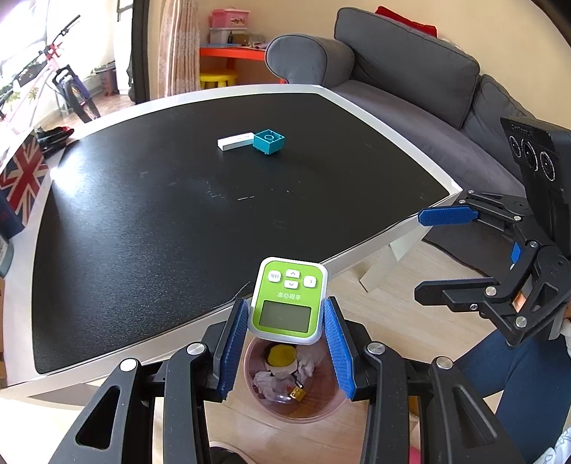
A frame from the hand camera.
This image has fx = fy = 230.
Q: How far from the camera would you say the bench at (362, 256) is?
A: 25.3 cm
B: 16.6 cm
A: A: 25.3 cm
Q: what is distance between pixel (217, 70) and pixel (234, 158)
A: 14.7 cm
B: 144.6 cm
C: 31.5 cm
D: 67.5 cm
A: B: 144.6 cm
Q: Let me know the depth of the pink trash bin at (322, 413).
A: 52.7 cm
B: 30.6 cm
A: B: 30.6 cm
